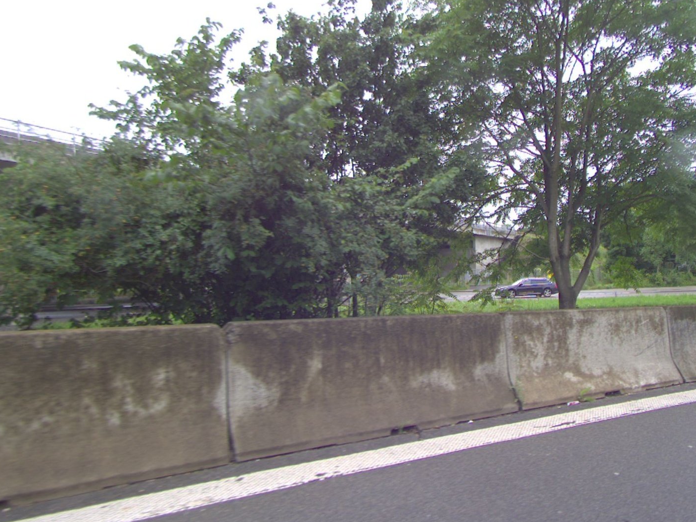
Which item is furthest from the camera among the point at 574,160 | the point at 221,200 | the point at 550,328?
the point at 574,160

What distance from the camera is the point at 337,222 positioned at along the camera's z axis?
6.78 metres

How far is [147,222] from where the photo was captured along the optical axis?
597cm

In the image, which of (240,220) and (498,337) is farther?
(240,220)

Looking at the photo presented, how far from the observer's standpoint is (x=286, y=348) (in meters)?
4.08

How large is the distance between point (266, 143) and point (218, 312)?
287 cm

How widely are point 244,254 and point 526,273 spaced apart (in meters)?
10.4

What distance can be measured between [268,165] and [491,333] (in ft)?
9.74

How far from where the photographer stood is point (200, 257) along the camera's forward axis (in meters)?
5.83

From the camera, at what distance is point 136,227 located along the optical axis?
264 inches

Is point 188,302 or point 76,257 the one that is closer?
point 76,257

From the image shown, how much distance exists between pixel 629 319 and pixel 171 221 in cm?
601

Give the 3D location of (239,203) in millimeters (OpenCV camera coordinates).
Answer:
(-1169, -600, 5362)

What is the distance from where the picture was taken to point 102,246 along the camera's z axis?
614 cm

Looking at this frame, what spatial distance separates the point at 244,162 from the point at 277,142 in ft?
1.58

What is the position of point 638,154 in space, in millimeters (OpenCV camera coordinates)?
(5504, -1934, 8989)

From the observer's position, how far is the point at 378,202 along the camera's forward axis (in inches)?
270

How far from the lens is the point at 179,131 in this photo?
486cm

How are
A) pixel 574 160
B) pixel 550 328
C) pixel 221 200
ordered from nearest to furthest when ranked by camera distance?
pixel 221 200, pixel 550 328, pixel 574 160

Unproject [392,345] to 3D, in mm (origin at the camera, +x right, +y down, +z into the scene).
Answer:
(415, 759, 4542)

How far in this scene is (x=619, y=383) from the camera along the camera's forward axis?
576cm

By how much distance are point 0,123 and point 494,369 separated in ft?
16.8

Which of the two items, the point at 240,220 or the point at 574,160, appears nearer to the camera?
the point at 240,220
